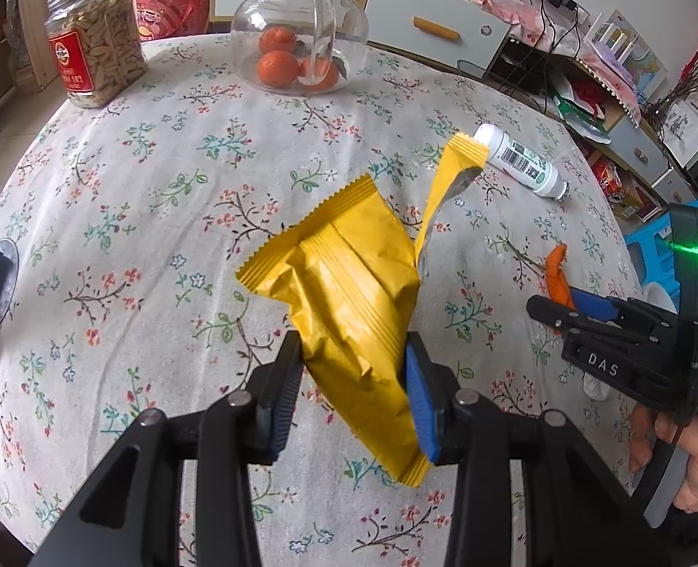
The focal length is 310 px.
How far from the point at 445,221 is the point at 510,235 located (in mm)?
66

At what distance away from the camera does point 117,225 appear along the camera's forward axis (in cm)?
15.5

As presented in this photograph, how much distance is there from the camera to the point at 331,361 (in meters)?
0.107

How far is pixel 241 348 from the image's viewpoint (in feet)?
0.486

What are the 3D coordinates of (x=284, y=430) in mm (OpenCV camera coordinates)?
(-18, 42, 78)

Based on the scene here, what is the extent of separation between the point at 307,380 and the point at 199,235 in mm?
105

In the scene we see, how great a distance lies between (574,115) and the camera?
25.72 inches

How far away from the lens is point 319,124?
0.743 ft

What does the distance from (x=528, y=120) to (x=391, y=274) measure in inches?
16.29

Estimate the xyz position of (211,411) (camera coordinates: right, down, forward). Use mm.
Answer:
(-36, 34, 69)

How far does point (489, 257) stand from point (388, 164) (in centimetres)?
10.7

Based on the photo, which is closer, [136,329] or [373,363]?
[373,363]

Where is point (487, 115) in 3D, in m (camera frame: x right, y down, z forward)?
(0.175, -0.208, 0.312)

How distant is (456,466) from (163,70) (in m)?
0.437

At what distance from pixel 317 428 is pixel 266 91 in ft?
0.892

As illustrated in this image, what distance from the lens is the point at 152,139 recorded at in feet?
0.615

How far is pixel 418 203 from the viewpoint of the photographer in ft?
0.729

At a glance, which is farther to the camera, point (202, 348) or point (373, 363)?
point (202, 348)

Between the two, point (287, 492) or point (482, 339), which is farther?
point (482, 339)

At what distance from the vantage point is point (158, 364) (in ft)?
0.435

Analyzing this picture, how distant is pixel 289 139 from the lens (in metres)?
0.213

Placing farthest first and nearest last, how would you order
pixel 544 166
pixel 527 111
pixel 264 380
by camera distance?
pixel 527 111, pixel 544 166, pixel 264 380

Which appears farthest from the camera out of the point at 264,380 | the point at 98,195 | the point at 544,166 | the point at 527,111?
the point at 527,111
